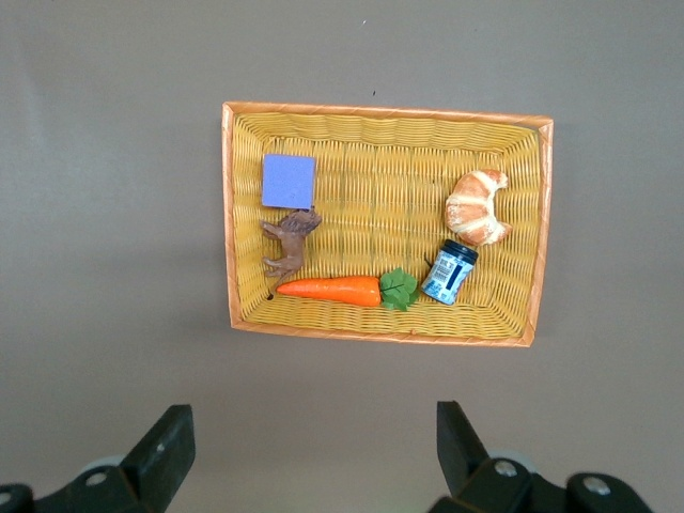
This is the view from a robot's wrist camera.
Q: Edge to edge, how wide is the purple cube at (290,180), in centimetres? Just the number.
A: 6.1
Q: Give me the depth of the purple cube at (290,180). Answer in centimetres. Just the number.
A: 49.3
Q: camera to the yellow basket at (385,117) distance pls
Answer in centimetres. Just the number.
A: 48.0
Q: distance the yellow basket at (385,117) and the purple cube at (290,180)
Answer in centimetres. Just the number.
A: 13.3
